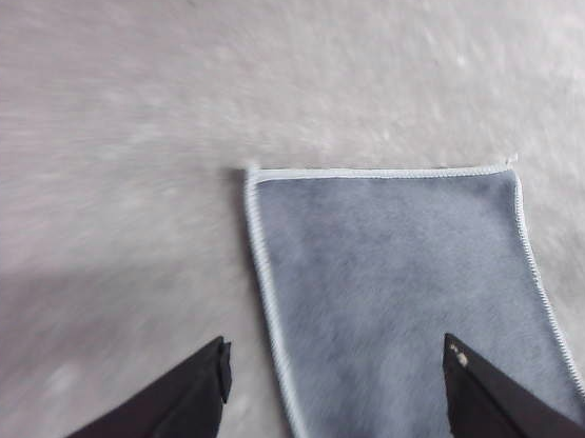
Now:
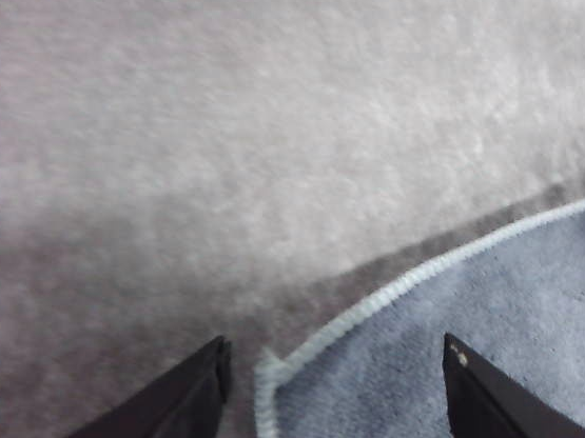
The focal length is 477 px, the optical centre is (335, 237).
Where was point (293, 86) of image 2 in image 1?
[277, 84]
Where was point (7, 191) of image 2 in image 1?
[155, 94]
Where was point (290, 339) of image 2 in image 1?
[267, 185]
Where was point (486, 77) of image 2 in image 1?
[393, 103]
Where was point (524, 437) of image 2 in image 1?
on the gripper
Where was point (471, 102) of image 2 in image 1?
[382, 113]
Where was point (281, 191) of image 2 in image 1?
[268, 124]
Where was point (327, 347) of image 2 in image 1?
[285, 188]
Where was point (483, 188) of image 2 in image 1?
[388, 155]
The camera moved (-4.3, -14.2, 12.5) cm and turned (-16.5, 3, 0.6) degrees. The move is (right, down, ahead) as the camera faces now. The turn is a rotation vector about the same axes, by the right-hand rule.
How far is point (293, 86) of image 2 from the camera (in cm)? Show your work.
In image 1: (277, 84)
Lens distortion: small
Corrected for the turn = (277, 84) rotated by (16.5, -3, -0.6) degrees = (238, -90)
Disparity in y = -90 - 86 = -176 px
Pixels from centre = -90 - 237 = -327 px
Depth = (focal length · move down - pixels from centre · move ahead) / disparity = (477 · (-14.2) - (-327) · 12.5) / (-176) = (-6773.4 - (-4087.5)) / (-176) = -2685.9 / (-176) = 15.3 cm
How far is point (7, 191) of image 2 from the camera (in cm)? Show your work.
In image 1: (155, 94)
Lens distortion: small
Corrected for the turn = (155, 94) rotated by (16.5, -3, -0.6) degrees = (94, -78)
Disparity in y = -78 - 191 = -269 px
Pixels from centre = -78 - 237 = -315 px
Depth = (focal length · move down - pixels from centre · move ahead) / disparity = (477 · (-14.2) - (-315) · 12.5) / (-269) = (-6773.4 - (-3937.5)) / (-269) = -2835.9 / (-269) = 10.5 cm
